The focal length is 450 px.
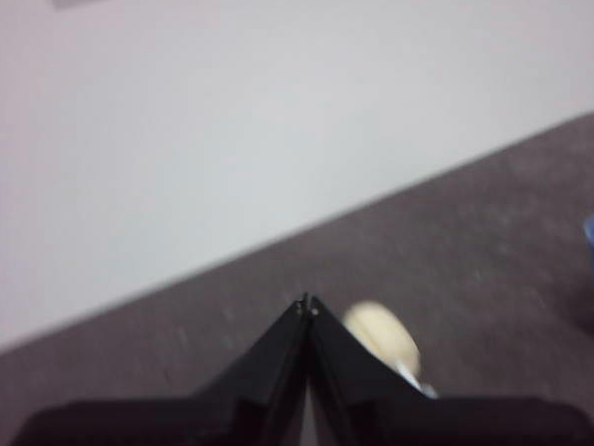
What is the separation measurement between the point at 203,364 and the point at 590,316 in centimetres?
41.9

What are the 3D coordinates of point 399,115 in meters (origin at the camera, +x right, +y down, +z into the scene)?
(0.195, -0.204, 0.857)

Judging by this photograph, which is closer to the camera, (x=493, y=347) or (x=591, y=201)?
(x=493, y=347)

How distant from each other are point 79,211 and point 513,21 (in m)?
0.880

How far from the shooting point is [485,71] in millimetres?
901

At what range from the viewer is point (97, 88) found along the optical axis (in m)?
0.670

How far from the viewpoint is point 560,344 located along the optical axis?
0.414 meters

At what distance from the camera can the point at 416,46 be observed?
2.732ft

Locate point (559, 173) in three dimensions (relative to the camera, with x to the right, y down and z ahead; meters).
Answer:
(0.462, -0.087, 0.788)

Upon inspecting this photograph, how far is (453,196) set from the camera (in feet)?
2.685

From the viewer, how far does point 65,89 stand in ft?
2.153

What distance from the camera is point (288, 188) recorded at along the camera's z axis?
0.813 metres

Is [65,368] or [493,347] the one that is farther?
[65,368]

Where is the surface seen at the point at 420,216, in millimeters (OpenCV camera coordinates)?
(213, -11, 776)

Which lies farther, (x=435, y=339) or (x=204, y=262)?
(x=204, y=262)

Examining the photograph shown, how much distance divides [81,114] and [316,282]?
423mm

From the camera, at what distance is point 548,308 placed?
0.467 meters

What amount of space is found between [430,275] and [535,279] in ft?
0.405

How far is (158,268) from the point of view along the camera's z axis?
768 millimetres

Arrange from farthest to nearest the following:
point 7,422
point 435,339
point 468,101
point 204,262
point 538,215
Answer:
1. point 468,101
2. point 204,262
3. point 538,215
4. point 7,422
5. point 435,339

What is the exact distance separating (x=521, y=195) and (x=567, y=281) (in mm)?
275

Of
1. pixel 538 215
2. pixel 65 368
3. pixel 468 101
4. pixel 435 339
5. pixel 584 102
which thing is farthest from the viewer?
pixel 584 102

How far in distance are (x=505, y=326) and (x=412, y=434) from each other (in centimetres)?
46.1
